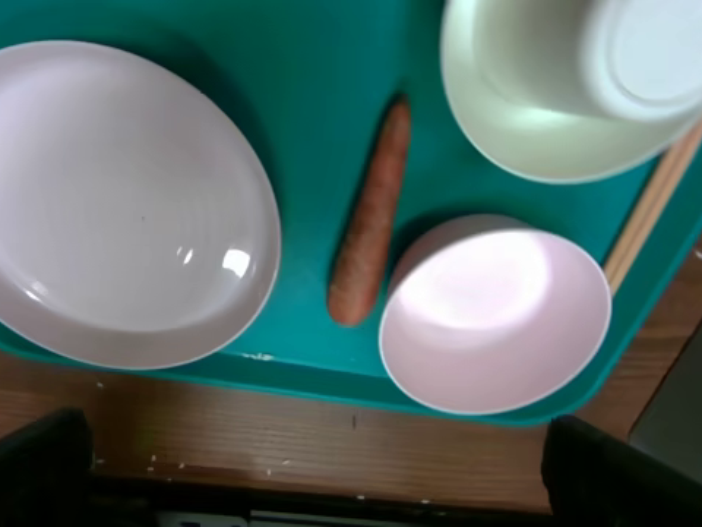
### Please tell me the depth of pixel (174, 81) as seen from the camera. Use cm.
21.1 centimeters

### Guess how far pixel (642, 214) is from the lens. Use cm.
27.1 centimeters

### Please tell me whether pixel (655, 24) or pixel (16, 316) is farther from the camera.
pixel (16, 316)

### Does pixel (645, 53) fall at a range of less than 37 centimeters from the camera? Write 1 for yes and 0 for no.
1

